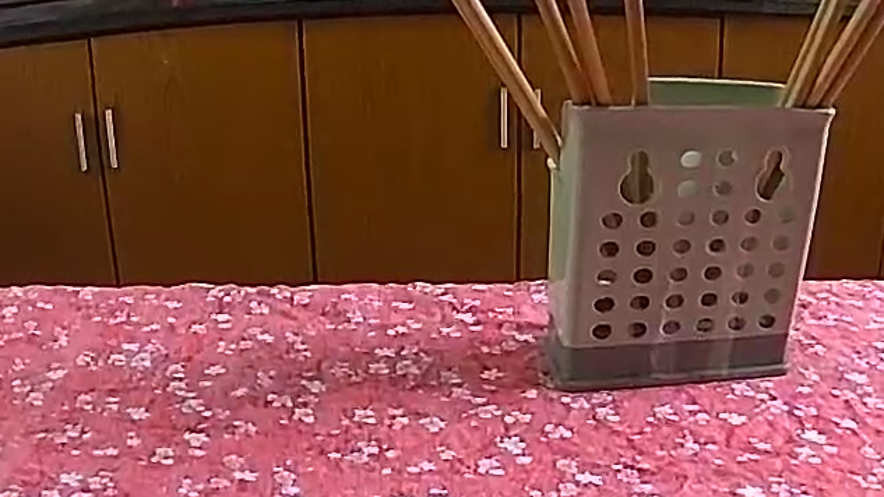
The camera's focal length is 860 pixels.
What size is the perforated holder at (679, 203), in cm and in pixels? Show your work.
Physical size ≈ 15.1 cm
Edges: (681, 381), (696, 80)
Apparent size = √((696 − 681)² + (381 − 80)²) = 301 px
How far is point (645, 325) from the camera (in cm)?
40.1
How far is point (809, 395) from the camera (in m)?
0.395
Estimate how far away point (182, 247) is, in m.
1.519
